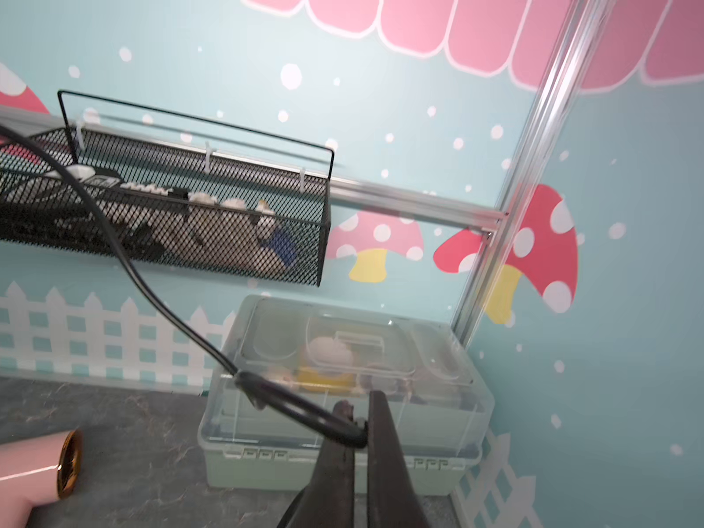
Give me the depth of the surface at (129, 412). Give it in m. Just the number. 0.521
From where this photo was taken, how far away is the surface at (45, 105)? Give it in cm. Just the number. 42.3
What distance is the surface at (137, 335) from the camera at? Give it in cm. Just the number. 56.8
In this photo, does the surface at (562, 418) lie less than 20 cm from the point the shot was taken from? no
